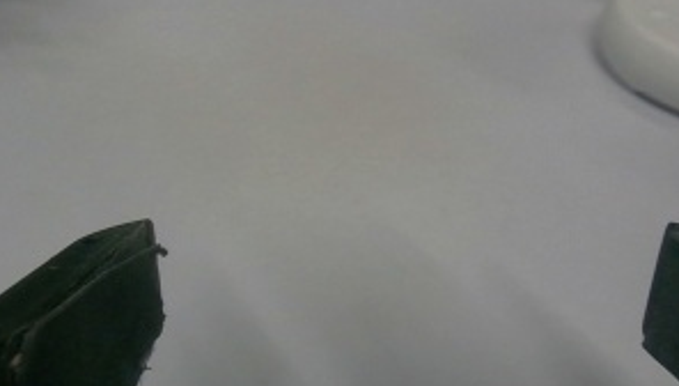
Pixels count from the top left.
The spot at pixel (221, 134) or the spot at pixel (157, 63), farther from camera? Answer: spot at pixel (157, 63)
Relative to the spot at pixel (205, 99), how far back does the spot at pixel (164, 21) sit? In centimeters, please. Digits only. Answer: 5.0
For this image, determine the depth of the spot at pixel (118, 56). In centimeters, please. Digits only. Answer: 25.9
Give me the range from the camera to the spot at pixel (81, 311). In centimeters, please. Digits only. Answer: 6.6
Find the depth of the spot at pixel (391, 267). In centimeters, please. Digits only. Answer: 17.1
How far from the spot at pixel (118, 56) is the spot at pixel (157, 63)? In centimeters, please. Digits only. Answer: 2.2
